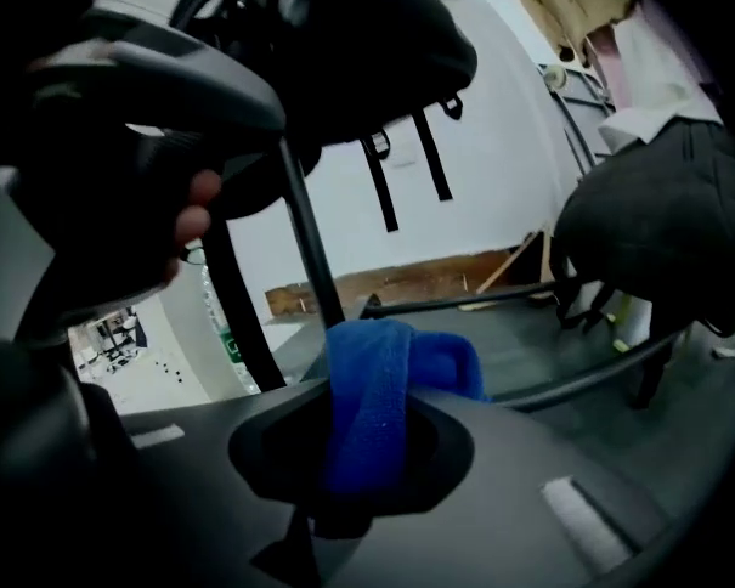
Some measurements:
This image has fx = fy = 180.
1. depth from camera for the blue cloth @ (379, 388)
Approx. 80 mm
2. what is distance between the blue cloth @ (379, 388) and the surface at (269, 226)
Approx. 882 mm
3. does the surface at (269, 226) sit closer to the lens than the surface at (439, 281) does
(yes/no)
No
